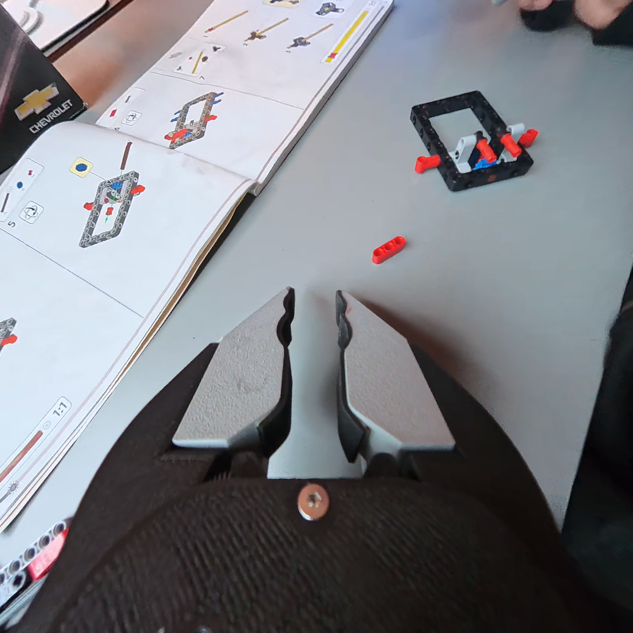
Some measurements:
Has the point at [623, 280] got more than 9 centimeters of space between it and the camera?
Yes.

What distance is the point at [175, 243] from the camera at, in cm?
Approx. 19.1 centimeters.

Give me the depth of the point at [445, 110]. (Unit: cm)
Approx. 21.5 centimeters.

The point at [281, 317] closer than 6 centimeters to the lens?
No.

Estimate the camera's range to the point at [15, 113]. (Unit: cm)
Approx. 23.4 centimeters.

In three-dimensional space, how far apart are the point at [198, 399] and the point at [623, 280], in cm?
Approx. 23.5 centimeters.

